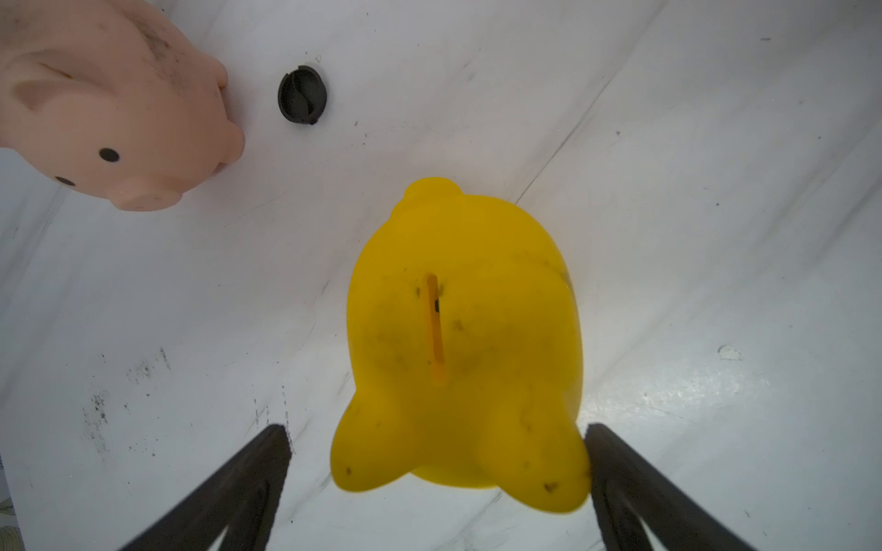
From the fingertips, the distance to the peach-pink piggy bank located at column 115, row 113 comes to 210 millimetres.
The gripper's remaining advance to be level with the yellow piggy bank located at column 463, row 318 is 14 millimetres.
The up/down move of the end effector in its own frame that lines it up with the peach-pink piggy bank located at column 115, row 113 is 83 millimetres up.
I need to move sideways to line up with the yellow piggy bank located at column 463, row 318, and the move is 8 millimetres right.
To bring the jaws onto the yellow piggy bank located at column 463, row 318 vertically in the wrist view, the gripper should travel 34 millimetres up.
